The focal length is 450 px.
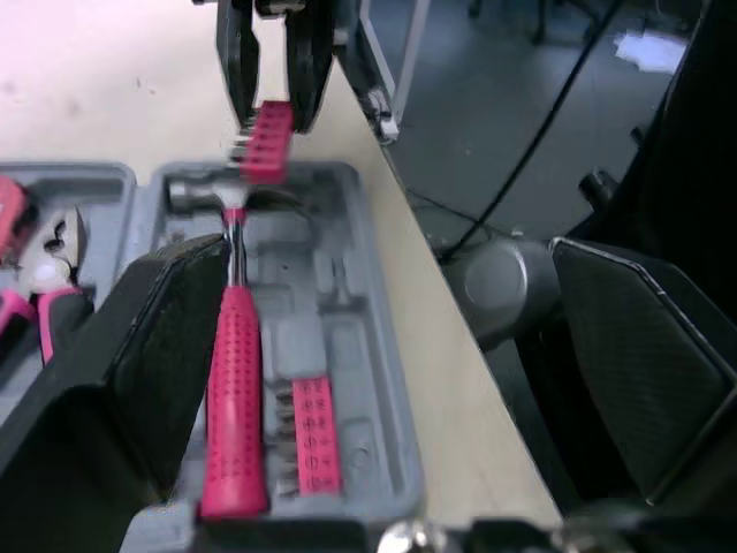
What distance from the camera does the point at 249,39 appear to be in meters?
0.215

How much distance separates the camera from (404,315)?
0.783 feet

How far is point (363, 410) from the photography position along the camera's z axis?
0.198 m

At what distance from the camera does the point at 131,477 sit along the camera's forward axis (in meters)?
0.063

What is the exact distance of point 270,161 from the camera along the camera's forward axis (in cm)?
20.1

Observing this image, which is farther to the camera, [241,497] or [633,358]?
[241,497]

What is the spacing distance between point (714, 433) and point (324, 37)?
21.3 cm

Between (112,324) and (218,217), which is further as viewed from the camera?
(218,217)

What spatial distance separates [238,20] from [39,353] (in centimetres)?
17.6

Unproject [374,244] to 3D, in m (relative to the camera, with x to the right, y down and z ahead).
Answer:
(0.003, -0.018, 0.260)

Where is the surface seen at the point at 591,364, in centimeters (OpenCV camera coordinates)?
(4.2, 1.7, 8.4)

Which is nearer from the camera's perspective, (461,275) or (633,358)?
(633,358)

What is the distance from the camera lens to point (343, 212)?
27.2 cm

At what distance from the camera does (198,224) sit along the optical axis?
0.251 metres

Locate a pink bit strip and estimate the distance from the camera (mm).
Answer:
(312,432), 181 mm

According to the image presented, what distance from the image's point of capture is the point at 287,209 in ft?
0.876

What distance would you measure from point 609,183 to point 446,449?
469 millimetres

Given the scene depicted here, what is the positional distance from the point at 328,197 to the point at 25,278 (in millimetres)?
160
